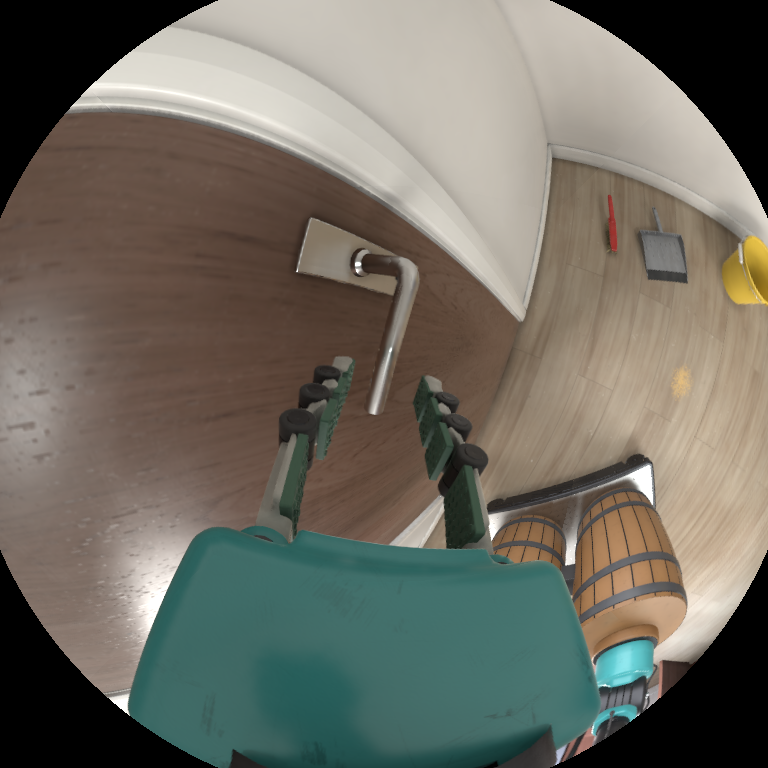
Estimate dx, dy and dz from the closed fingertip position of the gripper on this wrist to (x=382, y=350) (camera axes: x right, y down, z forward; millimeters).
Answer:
(-2, -31, 29)

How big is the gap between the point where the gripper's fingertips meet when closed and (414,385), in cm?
23.0

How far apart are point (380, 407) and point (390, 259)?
0.12 metres

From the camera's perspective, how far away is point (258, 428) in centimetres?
18.5

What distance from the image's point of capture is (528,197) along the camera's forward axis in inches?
21.31

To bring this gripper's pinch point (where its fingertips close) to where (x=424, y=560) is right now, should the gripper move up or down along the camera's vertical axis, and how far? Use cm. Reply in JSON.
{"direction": "down", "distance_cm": 2.9}

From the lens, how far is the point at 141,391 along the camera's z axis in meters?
0.10

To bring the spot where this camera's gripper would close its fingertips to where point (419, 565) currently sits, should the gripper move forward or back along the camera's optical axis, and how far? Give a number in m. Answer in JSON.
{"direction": "back", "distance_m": 0.109}

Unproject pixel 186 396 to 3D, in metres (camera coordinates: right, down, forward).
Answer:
(-0.127, 0.008, 0.128)

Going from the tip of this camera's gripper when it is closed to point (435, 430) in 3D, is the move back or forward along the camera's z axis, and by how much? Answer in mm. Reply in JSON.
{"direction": "back", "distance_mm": 35}

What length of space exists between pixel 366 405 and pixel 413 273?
0.353 ft

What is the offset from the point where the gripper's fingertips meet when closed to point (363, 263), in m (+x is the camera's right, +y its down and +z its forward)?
(-0.017, -0.103, 0.035)

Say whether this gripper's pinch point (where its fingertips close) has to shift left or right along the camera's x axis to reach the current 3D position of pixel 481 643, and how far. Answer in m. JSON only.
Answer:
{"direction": "right", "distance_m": 0.015}

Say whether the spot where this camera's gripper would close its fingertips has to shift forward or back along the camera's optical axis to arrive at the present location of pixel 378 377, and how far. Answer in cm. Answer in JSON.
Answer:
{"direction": "forward", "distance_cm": 3.8}

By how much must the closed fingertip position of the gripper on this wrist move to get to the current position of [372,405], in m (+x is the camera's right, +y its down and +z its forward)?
(-0.010, 0.010, 0.049)

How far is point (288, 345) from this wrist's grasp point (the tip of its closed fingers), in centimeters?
8.7

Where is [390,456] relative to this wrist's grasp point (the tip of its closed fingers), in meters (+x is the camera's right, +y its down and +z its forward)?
(0.010, 0.114, 0.260)

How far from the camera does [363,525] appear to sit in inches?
17.72

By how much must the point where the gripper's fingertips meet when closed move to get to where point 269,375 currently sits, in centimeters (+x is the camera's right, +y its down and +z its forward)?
(-8.7, -1.3, 2.7)
